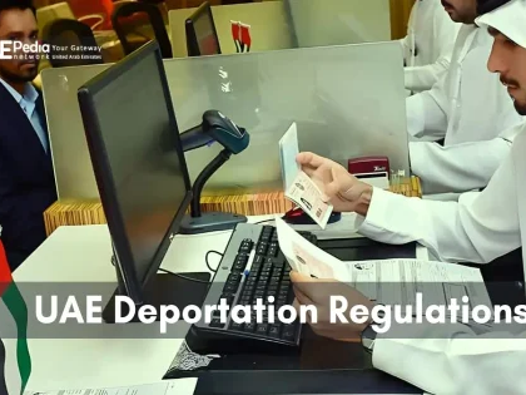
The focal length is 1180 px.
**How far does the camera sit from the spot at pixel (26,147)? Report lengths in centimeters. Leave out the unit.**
235.1

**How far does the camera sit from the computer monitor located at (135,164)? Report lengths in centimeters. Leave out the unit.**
163.7

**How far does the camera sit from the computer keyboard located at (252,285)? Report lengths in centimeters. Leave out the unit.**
165.6

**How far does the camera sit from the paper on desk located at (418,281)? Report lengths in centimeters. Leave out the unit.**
168.5

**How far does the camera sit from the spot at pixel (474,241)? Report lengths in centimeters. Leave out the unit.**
192.1

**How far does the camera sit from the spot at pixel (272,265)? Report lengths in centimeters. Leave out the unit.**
172.9

